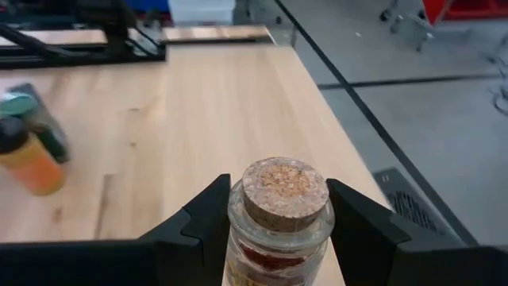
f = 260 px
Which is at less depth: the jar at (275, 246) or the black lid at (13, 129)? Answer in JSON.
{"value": "jar"}
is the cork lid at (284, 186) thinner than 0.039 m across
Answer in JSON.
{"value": true}
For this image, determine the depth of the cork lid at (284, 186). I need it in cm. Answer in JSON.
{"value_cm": 8.7}
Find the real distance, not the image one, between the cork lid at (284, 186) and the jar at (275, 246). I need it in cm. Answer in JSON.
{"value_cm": 1.9}
